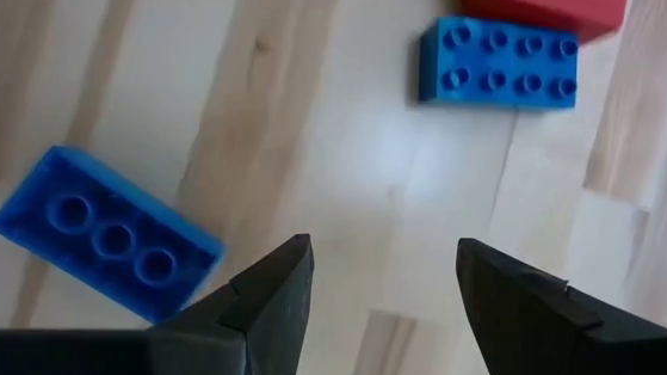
In terms of depth, which comes first from the camera: the blue block at (x=103, y=234) or point (x=487, y=96)? That would be the blue block at (x=103, y=234).
In terms of depth, which comes first from the camera: point (x=174, y=321) or point (x=334, y=372)? That would be point (x=174, y=321).
In terms of depth, which comes first from the camera: point (x=599, y=286) or point (x=618, y=361)? That would be point (x=618, y=361).
In terms of depth, which comes first from the camera: point (x=236, y=86) or point (x=642, y=356)? That would be point (x=642, y=356).
Distance, the blue block at (x=103, y=234) to point (x=618, y=361)? Roughly is fine. That's roughly 14 cm.
